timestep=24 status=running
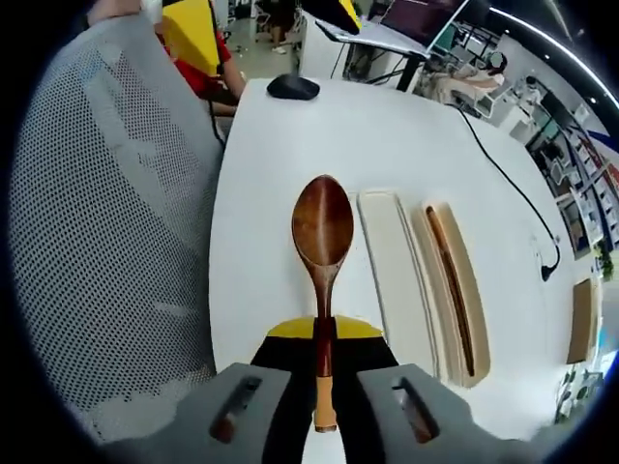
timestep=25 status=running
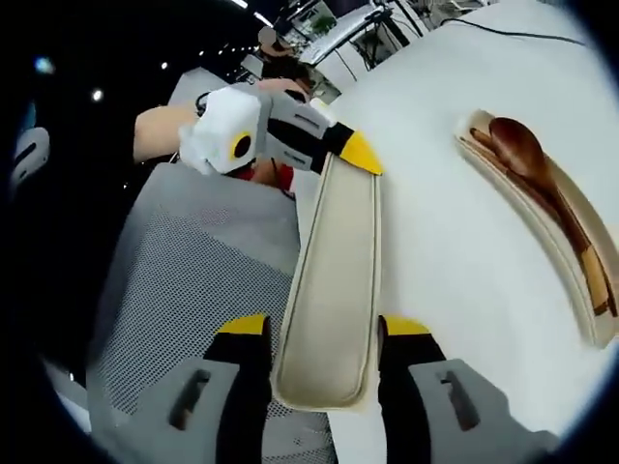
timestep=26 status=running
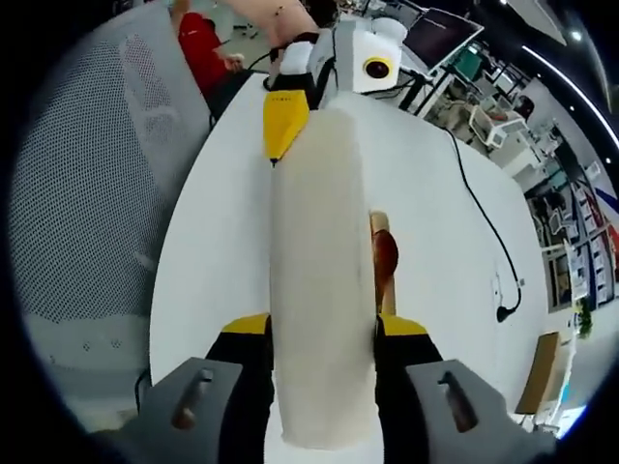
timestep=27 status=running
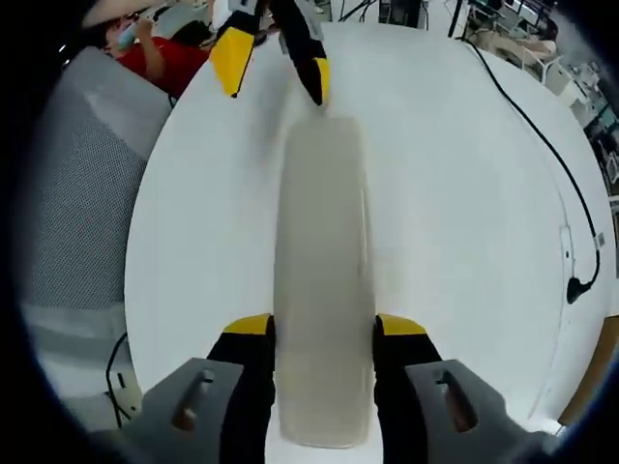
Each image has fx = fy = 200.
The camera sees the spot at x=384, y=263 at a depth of 144 mm.
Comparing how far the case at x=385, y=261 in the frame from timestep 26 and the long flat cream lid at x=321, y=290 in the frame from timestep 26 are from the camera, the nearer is the long flat cream lid.
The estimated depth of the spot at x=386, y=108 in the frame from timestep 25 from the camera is 281 mm.
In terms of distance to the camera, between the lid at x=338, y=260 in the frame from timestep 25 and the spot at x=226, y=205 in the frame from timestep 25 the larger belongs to the spot at x=226, y=205 in the frame from timestep 25.
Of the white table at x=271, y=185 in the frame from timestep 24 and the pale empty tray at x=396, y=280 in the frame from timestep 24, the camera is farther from the white table.
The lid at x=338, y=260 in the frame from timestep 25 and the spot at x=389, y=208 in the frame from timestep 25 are 105 mm apart.
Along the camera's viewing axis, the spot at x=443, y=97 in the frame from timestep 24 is 1598 mm out.
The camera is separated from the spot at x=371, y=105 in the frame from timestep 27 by 185 mm.
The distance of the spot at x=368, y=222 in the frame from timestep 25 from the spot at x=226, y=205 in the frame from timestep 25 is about 221 mm.
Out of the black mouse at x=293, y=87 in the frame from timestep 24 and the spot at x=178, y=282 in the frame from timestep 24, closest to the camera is the spot at x=178, y=282 in the frame from timestep 24.
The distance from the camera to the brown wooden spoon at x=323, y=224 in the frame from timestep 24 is 131 mm.
